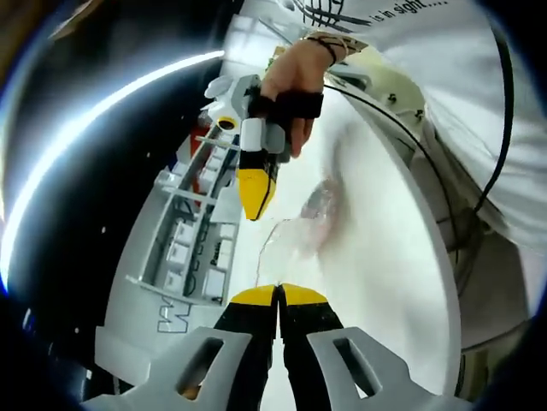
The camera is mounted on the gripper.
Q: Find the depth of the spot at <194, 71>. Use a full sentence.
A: The spot at <194, 71> appears at a camera distance of 3.67 meters.
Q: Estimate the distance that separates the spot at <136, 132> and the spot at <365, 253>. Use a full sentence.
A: The estimated distance from the spot at <365, 253> to the spot at <136, 132> is 4.03 meters.
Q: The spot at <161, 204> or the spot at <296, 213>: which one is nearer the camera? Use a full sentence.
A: Looking at the spot at <161, 204> and the spot at <296, 213>, what sits nearer the lens is the spot at <296, 213>.
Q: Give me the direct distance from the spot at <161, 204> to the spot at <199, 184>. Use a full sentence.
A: The actual distance between the spot at <161, 204> and the spot at <199, 184> is close to 1.05 meters.
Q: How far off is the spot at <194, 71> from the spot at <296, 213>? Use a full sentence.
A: The 3D distance between the spot at <296, 213> and the spot at <194, 71> comes to 5.60 meters.
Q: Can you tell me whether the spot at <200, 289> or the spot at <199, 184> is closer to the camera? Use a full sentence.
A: From the camera's viewpoint, the closer of the spot at <200, 289> and the spot at <199, 184> is the spot at <200, 289>.
